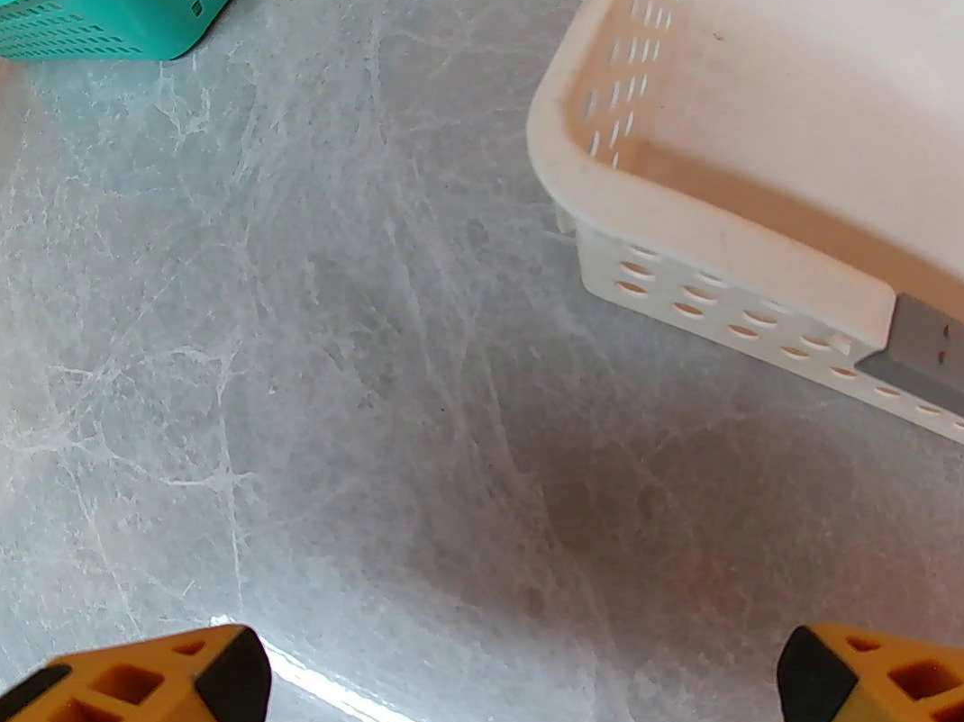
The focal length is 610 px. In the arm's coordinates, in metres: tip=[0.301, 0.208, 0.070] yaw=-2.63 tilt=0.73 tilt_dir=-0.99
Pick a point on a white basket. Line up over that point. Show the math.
White basket: pixel (805, 121)
Spot straight below the gripper: (534, 594)
Offset right in the picture ≈ 0.095 m
Offset up in the picture ≈ 0.143 m
Picture right, in the arm's axes = (cos(yaw), sin(yaw)) = (cos(-2.63), sin(-2.63)) = (-0.872, -0.490)
Picture up, in the arm's axes = (-sin(yaw), cos(yaw)) = (0.490, -0.872)
Move = offset right × picture right + offset up × picture up = 0.095 × (-0.872, -0.490) + 0.143 × (0.490, -0.872) = (-0.013, -0.171) m
New position = tip + move = (0.301, 0.208) + (-0.013, -0.171) = (0.288, 0.037) m
Length of the move = √((-0.013)² + (-0.171)²) = 0.171 m
Lined up before moving (within 0.02 m)? 0.171 ≥ 0.02, so no
